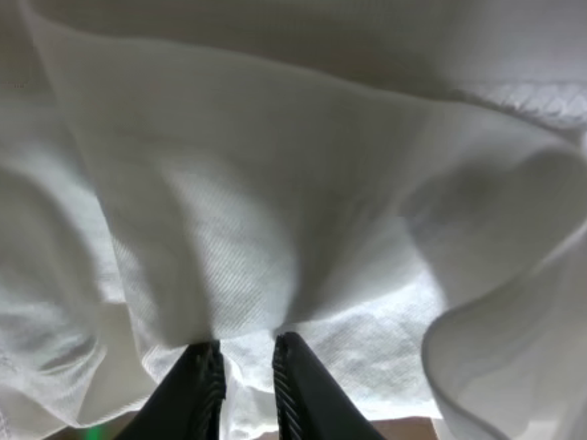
how much to move the arm left or right and up or down so it lines up with the cloth near (161, 158)
a. left by 2 centimeters, down by 4 centimeters
b. left by 2 centimeters, up by 4 centimeters
b
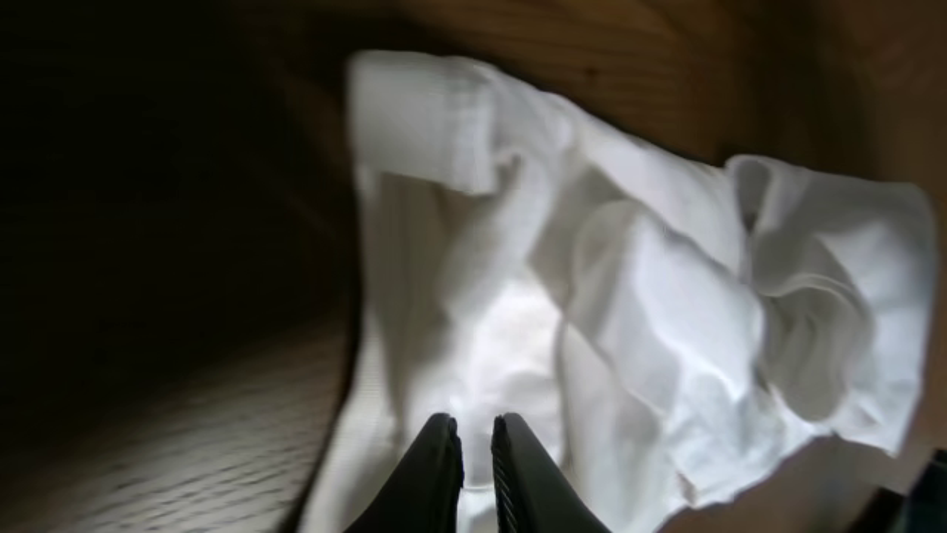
how much to move the arm left or right and up or down so it lines up with the white garment near (567, 283)
a. right by 3 centimeters, up by 1 centimeter
b. left by 3 centimeters, up by 1 centimeter
a
